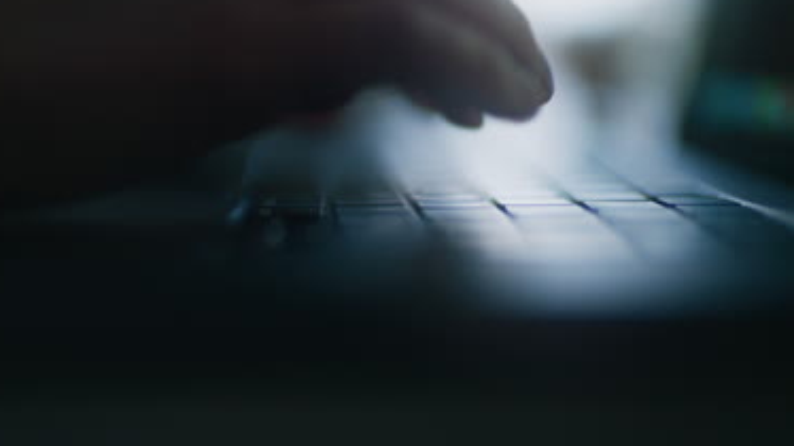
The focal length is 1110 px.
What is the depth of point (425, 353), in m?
0.152
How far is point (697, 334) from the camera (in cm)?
15.3
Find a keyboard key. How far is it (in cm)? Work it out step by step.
Location: (548, 211)
Edge pixels: (508, 211), (589, 211)
Apparent size = 589 − 508 = 81 px
Actual size ≈ 1.6 cm
Distance = focal length × actual size / apparent size = 1110 × 1.6 / 81 = 21.9 cm
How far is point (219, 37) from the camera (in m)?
0.207
